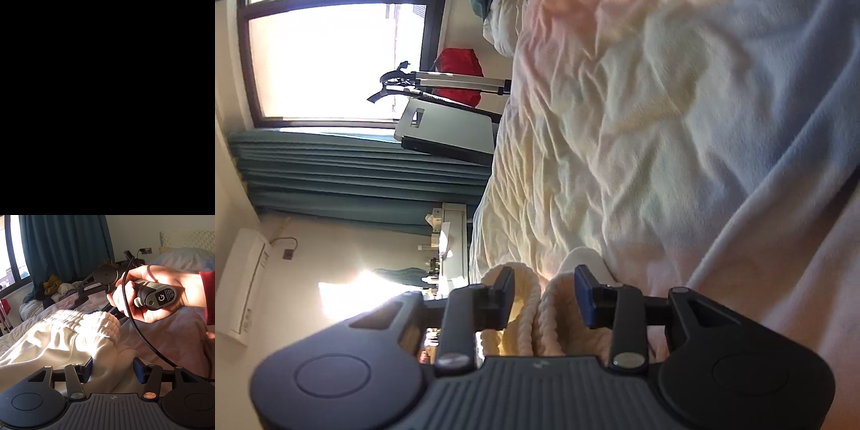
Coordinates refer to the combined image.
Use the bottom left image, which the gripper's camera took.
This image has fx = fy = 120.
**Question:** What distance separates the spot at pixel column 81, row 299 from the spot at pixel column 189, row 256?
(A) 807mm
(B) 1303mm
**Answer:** A

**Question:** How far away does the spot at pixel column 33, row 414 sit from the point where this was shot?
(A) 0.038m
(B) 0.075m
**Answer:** A

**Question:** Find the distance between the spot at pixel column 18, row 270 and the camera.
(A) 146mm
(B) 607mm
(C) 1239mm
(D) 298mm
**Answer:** C

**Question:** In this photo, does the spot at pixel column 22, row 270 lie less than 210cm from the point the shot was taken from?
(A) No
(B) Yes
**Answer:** B

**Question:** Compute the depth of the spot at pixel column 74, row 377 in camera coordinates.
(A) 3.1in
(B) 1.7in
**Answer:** A

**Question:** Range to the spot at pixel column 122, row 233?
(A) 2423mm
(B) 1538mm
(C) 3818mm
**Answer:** B

